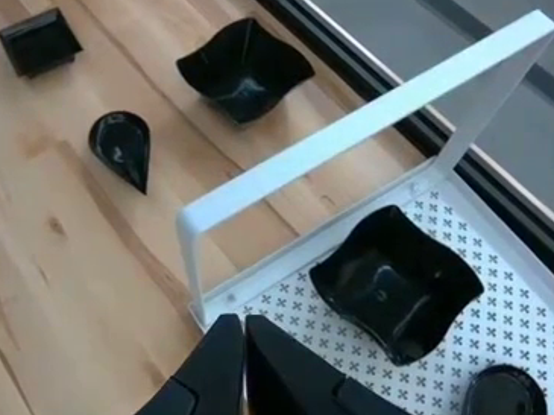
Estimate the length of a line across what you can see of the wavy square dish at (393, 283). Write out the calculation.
True size ≈ 8.7 cm
Edges: (347, 239), (448, 329)
Size in the image = √((448 - 347)² + (329 - 239)²) = 135 px
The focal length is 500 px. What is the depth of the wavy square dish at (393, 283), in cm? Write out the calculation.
Distance from the camera = focal length × true size / size in the image = 500 × 8.7 / 135 = 32.2 cm
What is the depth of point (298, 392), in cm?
7.0
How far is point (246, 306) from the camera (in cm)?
35.8
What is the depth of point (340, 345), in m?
0.345
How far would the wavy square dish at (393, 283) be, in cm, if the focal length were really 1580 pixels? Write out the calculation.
Distance from the camera = focal length × true size / size in the image = 1580 × 8.7 / 135 = 101.8 cm
